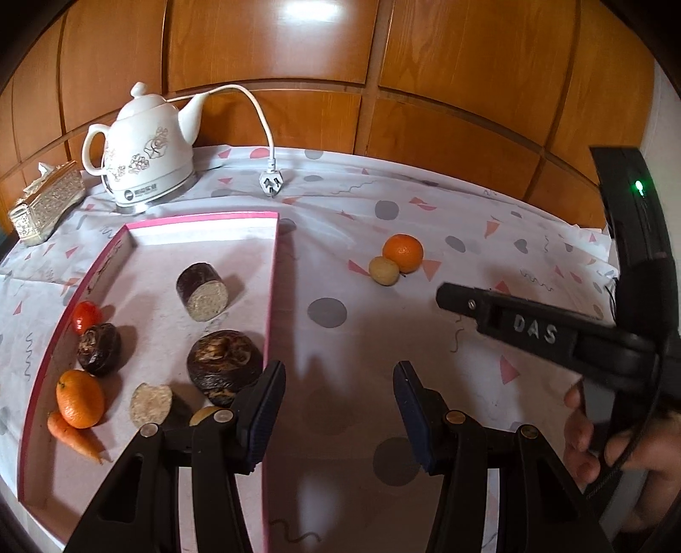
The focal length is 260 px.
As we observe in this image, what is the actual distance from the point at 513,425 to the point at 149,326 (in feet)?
0.96

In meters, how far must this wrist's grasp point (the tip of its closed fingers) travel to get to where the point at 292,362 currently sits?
0.05

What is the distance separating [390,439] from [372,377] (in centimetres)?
4.4

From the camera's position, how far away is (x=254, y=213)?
23.6cm

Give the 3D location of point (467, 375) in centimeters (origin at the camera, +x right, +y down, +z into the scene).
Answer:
(10.1, 6.2, 17.9)

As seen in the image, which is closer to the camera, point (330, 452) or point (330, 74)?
point (330, 452)

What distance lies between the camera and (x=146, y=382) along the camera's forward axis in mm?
136

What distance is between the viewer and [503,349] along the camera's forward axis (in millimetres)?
201

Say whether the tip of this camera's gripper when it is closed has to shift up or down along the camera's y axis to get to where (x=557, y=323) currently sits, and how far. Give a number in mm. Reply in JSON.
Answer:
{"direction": "up", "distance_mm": 25}

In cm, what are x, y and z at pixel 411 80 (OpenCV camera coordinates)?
(12.1, -35.7, 30.8)

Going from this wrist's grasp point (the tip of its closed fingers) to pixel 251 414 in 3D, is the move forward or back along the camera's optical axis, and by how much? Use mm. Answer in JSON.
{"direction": "back", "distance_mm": 53}

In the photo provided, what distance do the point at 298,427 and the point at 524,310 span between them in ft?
0.43

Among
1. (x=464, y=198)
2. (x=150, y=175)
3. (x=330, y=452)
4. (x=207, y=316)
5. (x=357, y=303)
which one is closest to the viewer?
(x=330, y=452)

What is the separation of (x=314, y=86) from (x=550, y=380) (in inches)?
20.35

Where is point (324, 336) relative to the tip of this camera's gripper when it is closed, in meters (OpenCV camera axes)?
(-0.009, -0.006, 0.055)

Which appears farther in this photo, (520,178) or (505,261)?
(520,178)

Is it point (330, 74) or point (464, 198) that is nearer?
point (330, 74)

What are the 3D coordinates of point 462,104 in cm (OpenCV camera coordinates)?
(21.9, -33.8, 32.7)

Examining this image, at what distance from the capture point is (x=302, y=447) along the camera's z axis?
0.13 meters

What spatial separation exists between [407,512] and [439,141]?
1.681 feet

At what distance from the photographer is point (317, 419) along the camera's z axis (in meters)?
0.14

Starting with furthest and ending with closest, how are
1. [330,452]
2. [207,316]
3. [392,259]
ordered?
[392,259] > [207,316] > [330,452]

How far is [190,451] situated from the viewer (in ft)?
0.21

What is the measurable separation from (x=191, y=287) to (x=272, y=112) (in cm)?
37.1

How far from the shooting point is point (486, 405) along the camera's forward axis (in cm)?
16.2

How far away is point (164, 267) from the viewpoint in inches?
8.34

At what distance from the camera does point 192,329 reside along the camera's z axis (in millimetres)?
171
